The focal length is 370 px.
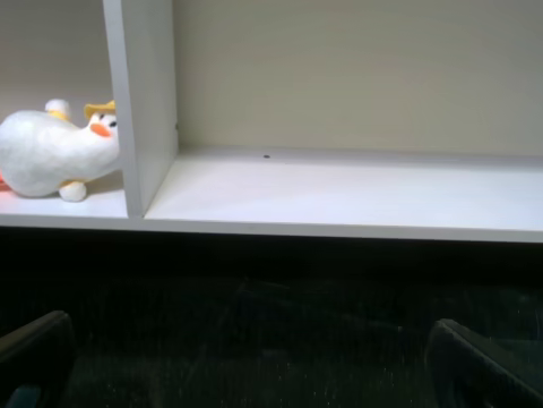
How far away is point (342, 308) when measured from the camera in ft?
1.142

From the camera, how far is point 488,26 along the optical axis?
0.445 metres

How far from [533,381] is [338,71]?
0.438 metres

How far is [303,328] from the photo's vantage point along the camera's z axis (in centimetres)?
32.5

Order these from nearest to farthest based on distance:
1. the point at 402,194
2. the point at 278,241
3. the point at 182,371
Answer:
1. the point at 182,371
2. the point at 402,194
3. the point at 278,241

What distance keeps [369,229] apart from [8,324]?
0.325 metres

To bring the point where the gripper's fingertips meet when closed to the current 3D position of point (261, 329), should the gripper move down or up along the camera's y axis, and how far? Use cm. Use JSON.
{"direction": "down", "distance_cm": 7.7}

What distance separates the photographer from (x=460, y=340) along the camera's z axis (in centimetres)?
8.6

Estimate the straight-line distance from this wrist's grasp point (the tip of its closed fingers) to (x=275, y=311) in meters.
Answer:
0.251

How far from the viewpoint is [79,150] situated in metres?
0.317

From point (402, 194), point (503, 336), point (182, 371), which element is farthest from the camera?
point (402, 194)

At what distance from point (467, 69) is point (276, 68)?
9.19 inches

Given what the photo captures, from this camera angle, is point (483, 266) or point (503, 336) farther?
point (483, 266)

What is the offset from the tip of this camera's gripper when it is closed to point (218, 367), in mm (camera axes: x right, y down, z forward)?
(-36, 96, 186)

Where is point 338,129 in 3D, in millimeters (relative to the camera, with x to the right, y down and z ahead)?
(88, -97, 493)

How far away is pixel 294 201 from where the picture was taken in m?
0.355

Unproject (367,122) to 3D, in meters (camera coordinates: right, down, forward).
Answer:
(0.124, -0.105, 0.490)

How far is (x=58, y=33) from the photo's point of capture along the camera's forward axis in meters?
0.415

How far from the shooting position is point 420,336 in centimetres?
32.4

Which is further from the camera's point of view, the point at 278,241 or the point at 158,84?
the point at 278,241

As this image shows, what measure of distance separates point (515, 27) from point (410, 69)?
123mm

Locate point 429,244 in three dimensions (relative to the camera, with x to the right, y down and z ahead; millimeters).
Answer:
(186, 48, 447)

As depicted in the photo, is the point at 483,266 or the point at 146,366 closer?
the point at 146,366

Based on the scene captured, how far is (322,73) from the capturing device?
459 millimetres

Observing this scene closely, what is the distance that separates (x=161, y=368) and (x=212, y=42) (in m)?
0.356

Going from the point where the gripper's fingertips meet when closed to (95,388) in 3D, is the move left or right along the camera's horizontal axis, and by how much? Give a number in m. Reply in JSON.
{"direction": "left", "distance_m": 0.124}

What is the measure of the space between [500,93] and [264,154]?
1.003ft
